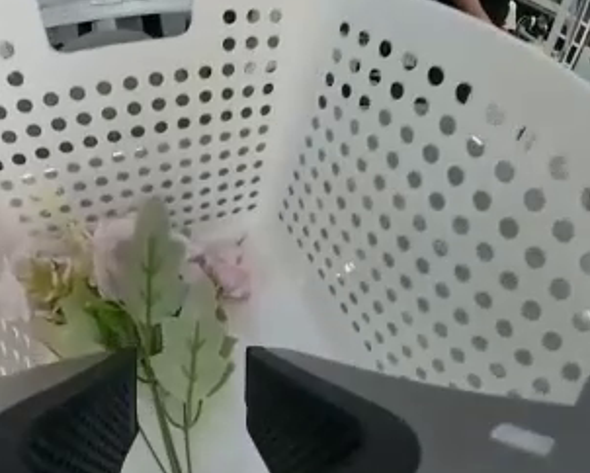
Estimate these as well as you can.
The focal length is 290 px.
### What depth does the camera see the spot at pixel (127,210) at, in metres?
The spot at pixel (127,210) sits about 0.190 metres away.

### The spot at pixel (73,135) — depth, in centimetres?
Estimated at 12.7 centimetres.

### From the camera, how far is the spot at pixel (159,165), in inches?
Estimated at 7.1 inches.

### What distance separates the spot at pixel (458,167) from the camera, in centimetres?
It's about 13.7 centimetres away.

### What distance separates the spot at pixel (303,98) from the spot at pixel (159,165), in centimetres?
11.4 centimetres or so.

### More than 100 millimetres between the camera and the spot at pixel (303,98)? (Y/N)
Y.

